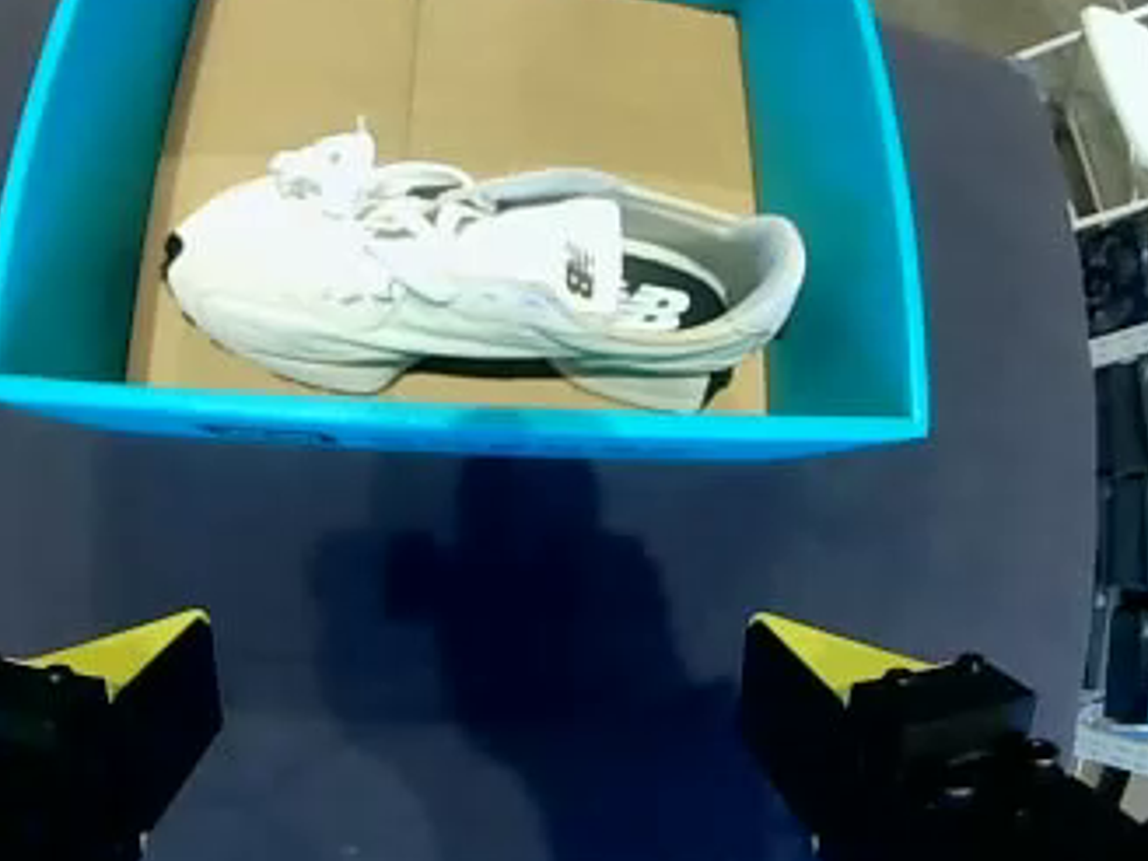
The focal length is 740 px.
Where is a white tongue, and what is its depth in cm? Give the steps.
Location: (561, 243)
Edge pixels: (453, 255), (621, 255)
Span in pixels = 621 - 453 = 168 px
Physical span ≈ 6.8 cm
Distance = focal length * physical span / span in pixels = 740 * 6.8 / 168 = 30.0 cm
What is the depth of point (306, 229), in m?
0.304
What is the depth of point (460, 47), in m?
0.415
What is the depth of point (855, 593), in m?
0.385
